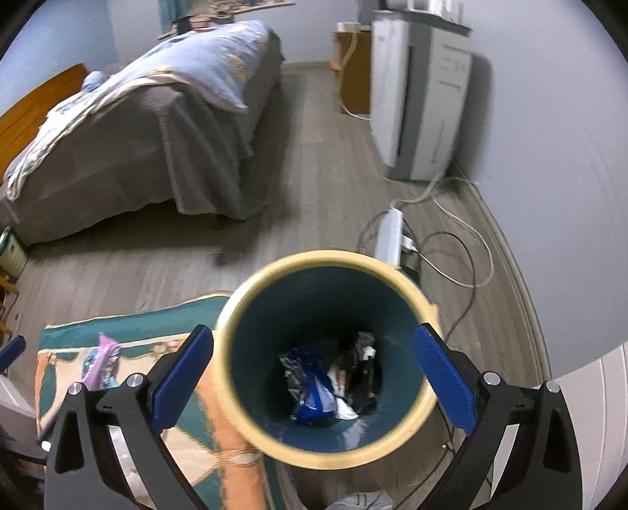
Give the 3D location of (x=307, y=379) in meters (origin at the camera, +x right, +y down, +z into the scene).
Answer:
(-0.011, 0.225, 0.412)

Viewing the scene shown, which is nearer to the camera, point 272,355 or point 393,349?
point 393,349

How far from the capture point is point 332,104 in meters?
1.35

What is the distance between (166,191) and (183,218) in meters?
0.21

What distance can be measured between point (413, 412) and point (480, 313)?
0.45 m

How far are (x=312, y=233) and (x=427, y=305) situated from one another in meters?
0.47

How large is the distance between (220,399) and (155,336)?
14.3cm

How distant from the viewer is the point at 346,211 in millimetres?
747

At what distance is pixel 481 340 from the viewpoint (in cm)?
47.5

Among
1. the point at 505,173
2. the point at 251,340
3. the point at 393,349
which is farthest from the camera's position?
the point at 505,173

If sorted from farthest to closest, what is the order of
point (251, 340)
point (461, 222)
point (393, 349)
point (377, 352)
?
1. point (461, 222)
2. point (377, 352)
3. point (393, 349)
4. point (251, 340)

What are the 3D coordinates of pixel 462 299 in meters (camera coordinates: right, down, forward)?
(0.380, 0.111, 0.547)

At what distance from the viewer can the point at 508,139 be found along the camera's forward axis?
0.47 m

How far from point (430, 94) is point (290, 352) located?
2.567ft

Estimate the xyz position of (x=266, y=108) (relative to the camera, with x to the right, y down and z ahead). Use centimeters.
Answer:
(-29.9, -92.5, 135.9)

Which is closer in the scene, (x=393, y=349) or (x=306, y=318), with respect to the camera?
(x=393, y=349)

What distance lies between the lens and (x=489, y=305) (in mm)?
527

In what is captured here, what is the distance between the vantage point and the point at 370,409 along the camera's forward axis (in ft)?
1.16

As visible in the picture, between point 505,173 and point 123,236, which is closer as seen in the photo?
point 505,173

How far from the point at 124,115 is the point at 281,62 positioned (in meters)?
1.65

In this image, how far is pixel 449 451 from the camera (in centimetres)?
33.2

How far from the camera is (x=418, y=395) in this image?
21.6cm

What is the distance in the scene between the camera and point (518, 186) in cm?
47.3
